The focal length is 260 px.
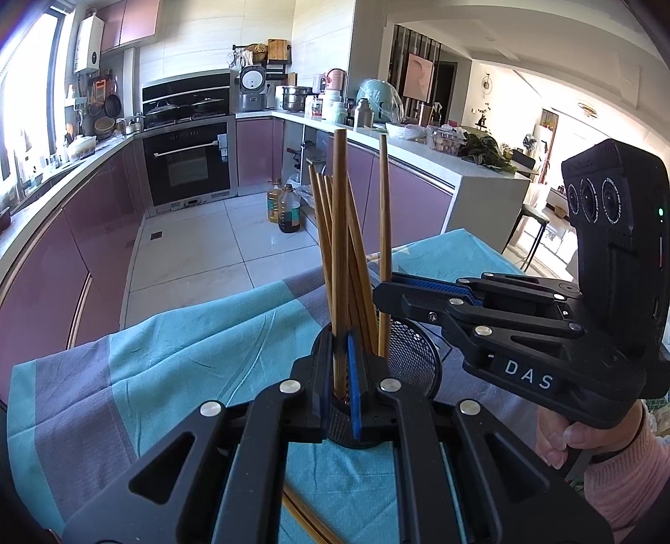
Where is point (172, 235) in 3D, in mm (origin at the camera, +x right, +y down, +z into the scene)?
(-1318, -277, 1734)

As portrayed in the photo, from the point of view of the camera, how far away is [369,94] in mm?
1320

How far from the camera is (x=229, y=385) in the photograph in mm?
231

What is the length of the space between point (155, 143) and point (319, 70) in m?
1.50

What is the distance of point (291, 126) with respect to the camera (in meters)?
1.74

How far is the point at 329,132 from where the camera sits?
1.33 m

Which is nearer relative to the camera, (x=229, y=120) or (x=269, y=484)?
(x=269, y=484)

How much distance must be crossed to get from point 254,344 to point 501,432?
0.875ft

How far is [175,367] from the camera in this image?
0.23 meters

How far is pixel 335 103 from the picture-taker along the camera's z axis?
132.3 cm

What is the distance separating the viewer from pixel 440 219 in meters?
0.74

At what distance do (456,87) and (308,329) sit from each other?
4.89 metres

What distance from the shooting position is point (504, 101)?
3.15 meters

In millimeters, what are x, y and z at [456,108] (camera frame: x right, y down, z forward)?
(2061, -2846, 3513)

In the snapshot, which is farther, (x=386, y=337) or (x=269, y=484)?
(x=386, y=337)

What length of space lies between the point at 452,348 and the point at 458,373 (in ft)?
0.12

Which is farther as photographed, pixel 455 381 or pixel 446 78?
pixel 446 78

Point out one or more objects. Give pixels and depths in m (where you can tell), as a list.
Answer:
- oven (189,163): 1.850 m
- black mesh holder (413,362)
